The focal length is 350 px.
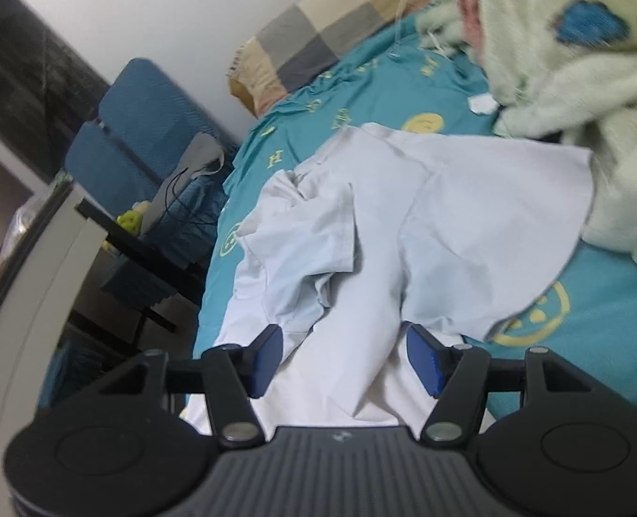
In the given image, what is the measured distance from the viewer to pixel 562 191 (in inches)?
9.24

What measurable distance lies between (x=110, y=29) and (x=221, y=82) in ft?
1.875

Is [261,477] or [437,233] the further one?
[437,233]

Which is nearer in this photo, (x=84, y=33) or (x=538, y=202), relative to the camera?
(x=538, y=202)

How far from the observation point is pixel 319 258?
36.5 centimetres

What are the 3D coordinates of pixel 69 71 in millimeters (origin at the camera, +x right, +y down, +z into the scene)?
(-1219, -877, 1171)

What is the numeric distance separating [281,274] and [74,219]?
0.734 metres

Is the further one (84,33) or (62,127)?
(62,127)

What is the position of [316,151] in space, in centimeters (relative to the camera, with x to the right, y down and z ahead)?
(-0.5, -18.4, 57.9)

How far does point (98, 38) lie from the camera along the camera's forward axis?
3.336 feet

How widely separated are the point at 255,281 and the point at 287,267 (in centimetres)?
8.6

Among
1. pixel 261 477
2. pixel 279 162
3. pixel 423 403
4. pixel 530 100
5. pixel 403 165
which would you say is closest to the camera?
pixel 261 477

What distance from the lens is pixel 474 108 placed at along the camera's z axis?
40.8cm

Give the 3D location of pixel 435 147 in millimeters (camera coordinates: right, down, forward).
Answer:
(137, -132, 379)

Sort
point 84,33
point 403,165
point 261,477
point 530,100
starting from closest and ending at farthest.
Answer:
point 261,477
point 530,100
point 403,165
point 84,33

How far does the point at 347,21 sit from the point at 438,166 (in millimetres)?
704

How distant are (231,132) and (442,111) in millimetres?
1136

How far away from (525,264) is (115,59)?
5.174 feet

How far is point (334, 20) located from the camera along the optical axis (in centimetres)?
81.0

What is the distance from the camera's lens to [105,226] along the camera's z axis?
83.6 cm

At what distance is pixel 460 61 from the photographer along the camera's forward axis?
0.504m

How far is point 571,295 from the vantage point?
0.210 meters

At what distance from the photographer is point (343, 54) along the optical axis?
81.3 cm
